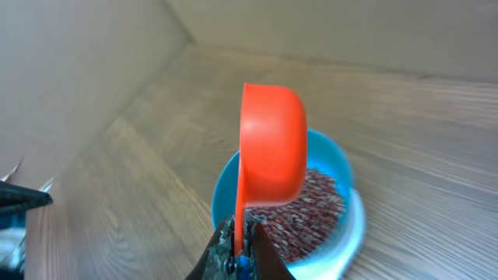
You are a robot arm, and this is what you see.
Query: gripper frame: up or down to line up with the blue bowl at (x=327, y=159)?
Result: down
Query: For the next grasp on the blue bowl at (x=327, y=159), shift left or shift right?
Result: right
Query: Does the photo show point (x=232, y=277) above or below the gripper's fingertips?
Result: below
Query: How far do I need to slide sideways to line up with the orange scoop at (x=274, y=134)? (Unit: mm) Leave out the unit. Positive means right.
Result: 11
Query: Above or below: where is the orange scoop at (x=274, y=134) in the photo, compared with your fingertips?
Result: above
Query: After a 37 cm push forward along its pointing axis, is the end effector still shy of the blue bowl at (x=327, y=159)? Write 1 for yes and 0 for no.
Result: 0
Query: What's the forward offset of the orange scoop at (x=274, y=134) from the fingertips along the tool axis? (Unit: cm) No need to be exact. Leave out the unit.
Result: 2
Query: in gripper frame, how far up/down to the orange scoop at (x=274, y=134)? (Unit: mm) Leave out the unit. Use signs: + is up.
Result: 30
